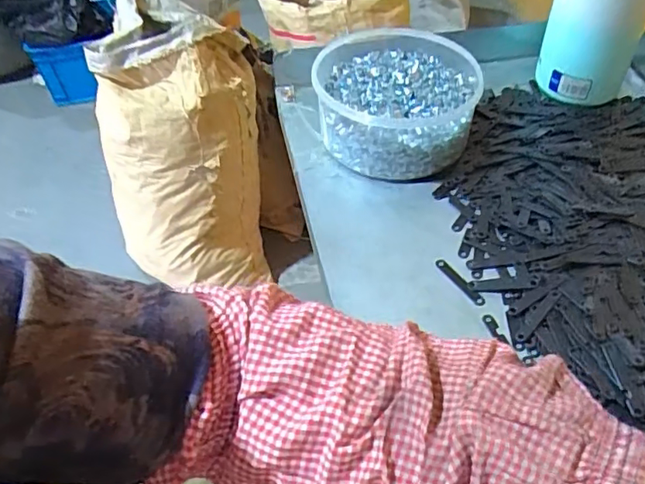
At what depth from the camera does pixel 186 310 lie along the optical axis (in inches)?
11.57

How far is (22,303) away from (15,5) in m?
1.98

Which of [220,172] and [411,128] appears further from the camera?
[220,172]

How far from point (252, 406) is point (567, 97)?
0.47m

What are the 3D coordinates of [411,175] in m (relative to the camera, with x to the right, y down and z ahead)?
(0.081, -0.059, 0.503)

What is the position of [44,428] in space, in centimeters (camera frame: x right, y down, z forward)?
(-11.1, 7.6, 23.8)

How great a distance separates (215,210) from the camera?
128.3 centimetres

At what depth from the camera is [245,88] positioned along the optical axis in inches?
48.56

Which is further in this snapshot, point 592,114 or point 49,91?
point 49,91

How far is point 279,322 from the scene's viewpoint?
304 mm

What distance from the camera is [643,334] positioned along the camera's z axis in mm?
362

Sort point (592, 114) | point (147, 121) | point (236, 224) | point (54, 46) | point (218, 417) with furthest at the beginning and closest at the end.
point (54, 46) → point (236, 224) → point (147, 121) → point (592, 114) → point (218, 417)

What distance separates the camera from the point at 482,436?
0.25m

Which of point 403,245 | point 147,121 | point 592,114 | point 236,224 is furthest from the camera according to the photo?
point 236,224

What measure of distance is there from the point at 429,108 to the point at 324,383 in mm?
304

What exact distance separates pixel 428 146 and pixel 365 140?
0.178 feet

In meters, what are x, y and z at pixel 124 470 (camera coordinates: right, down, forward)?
(-0.094, 0.111, 0.279)

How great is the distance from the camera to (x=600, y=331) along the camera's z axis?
0.36 meters

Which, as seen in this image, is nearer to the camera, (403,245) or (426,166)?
(403,245)

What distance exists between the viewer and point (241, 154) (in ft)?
4.23

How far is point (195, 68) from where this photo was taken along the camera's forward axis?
3.732ft

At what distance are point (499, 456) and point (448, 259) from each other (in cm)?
20.8

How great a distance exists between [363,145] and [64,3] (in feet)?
5.50
